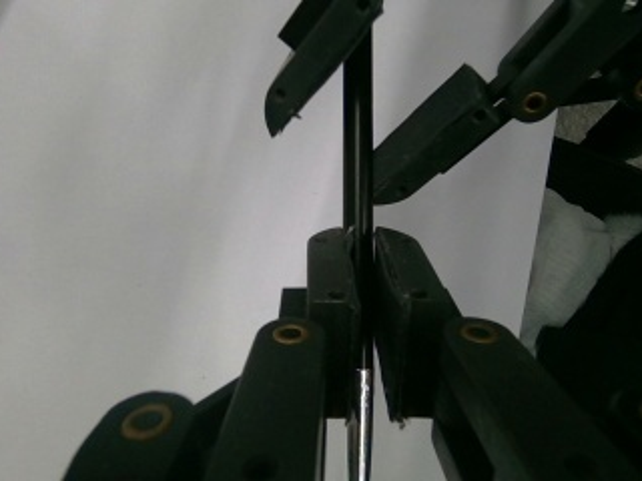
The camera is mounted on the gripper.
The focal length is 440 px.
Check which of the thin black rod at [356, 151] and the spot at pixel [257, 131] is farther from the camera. the spot at pixel [257, 131]
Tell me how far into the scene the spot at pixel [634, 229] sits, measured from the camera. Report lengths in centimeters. 38.9 cm
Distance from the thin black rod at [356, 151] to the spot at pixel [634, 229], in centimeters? 40.3 cm
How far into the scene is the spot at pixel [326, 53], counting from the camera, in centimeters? 8.8 cm
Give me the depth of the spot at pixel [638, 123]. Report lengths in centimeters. 45.5 cm
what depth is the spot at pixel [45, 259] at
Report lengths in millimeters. 186 mm
